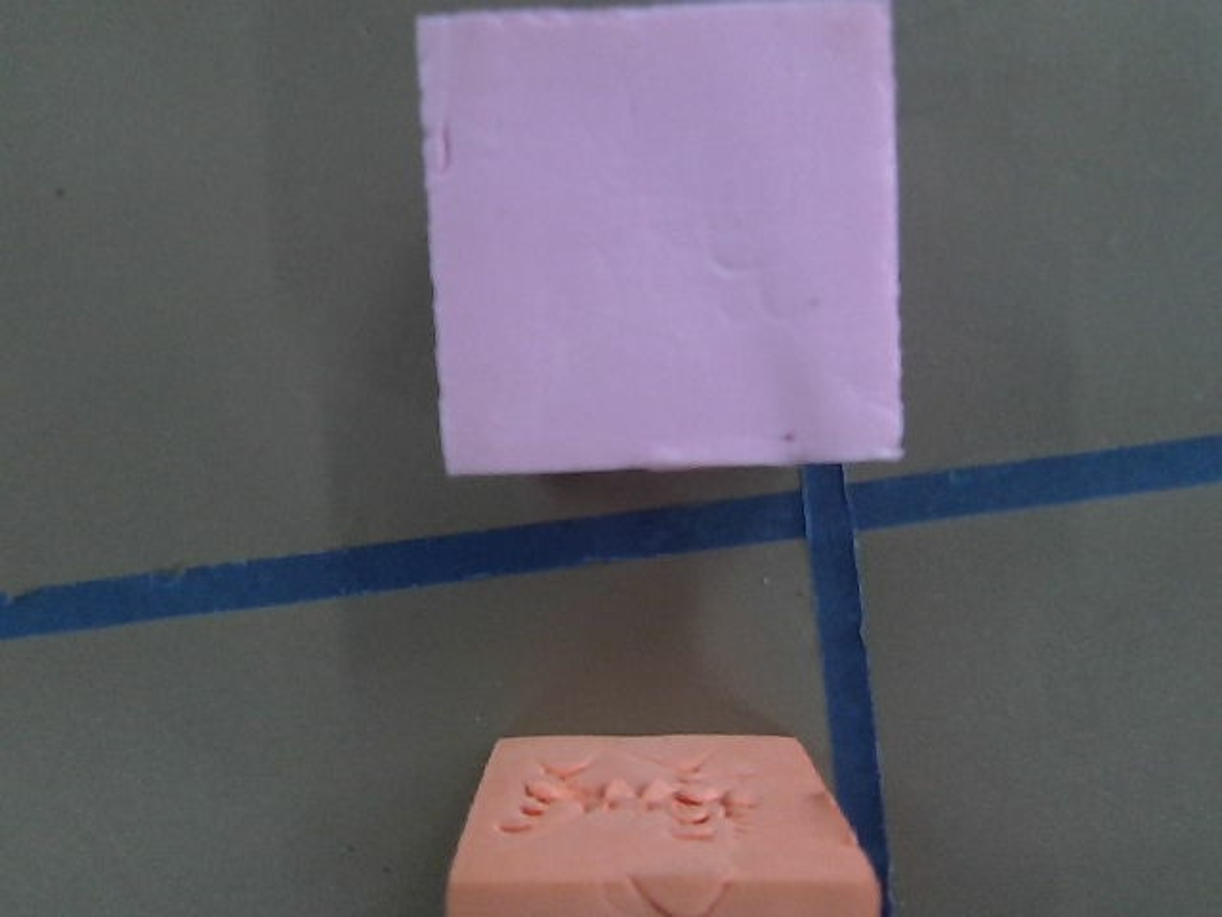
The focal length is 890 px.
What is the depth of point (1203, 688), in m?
0.18
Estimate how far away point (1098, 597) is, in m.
0.18
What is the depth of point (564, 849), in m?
0.14
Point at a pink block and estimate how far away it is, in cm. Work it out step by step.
Location: (663, 180)
Endpoints: (433, 244), (897, 228)
Span in the image = √((897 - 433)² + (244 - 228)²) = 464 px
Physical span ≈ 6.3 cm
Depth = focal length · physical span / span in the image = 890 · 6.3 / 464 = 12.1 cm
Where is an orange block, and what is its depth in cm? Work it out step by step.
Location: (587, 826)
Endpoints: (466, 826), (848, 826)
Span in the image = 848 - 466 = 382 px
Physical span ≈ 6.1 cm
Depth = focal length · physical span / span in the image = 890 · 6.1 / 382 = 14.2 cm
